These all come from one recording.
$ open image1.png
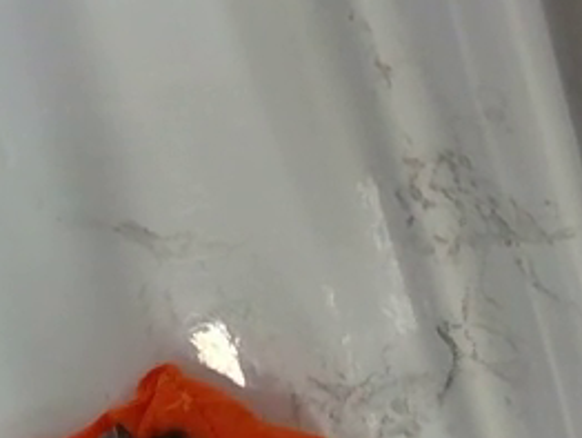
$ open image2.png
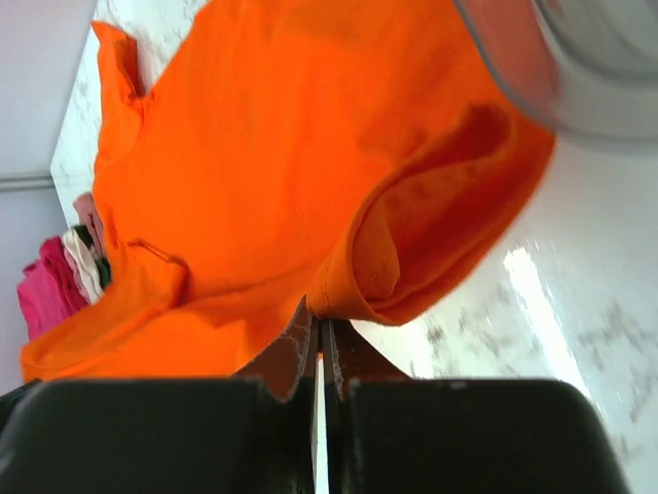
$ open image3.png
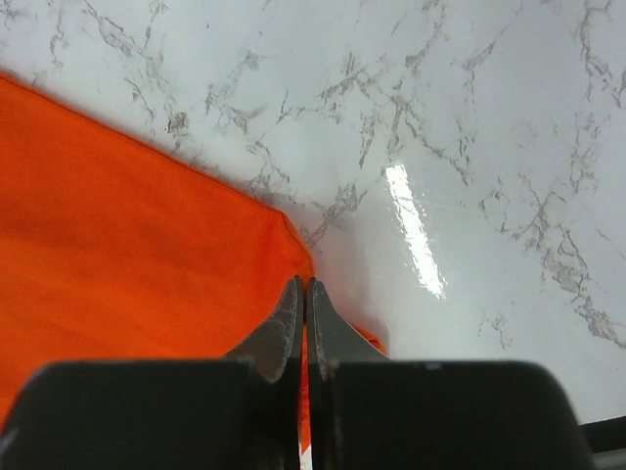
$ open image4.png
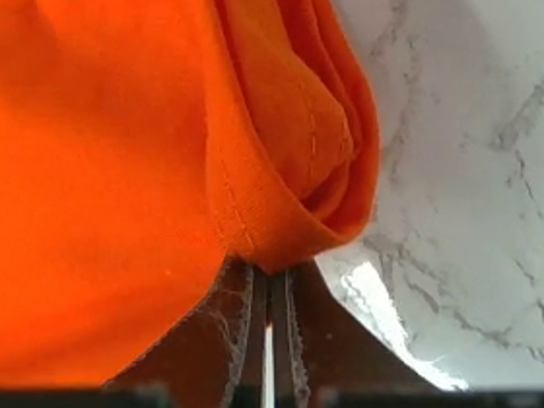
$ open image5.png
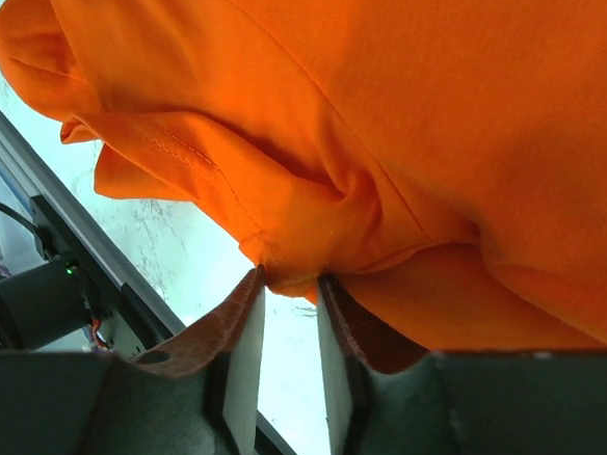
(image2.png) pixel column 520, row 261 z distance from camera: 19.6 cm.
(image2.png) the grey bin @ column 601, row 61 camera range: 15.6 cm.
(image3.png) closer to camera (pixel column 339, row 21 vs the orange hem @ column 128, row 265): Pixel column 339, row 21.
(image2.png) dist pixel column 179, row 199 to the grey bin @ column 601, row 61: 37.8 cm.
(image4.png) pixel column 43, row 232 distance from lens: 18.9 cm.
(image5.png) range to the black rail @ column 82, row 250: 33.4 cm.
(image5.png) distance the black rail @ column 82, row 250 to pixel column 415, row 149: 32.1 cm.
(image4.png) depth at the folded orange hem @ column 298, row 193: 13.9 cm.
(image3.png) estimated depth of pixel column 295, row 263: 19.9 cm.
